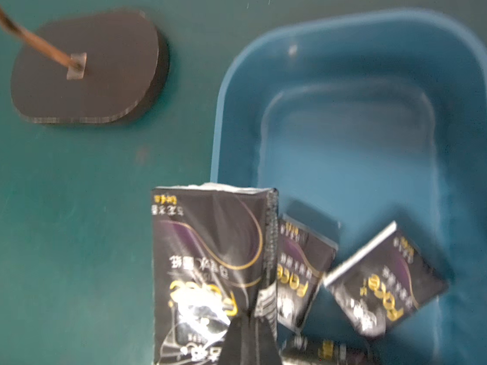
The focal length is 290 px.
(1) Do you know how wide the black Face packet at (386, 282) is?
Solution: 60 mm.
